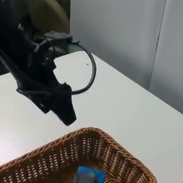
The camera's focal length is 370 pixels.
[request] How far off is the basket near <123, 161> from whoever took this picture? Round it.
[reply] 71 centimeters
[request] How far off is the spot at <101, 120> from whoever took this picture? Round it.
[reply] 89 centimeters
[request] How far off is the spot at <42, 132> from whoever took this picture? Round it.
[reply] 84 centimeters
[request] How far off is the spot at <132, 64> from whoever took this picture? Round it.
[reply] 111 centimeters
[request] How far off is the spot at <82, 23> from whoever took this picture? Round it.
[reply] 126 centimeters
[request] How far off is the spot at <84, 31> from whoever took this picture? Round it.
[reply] 127 centimeters
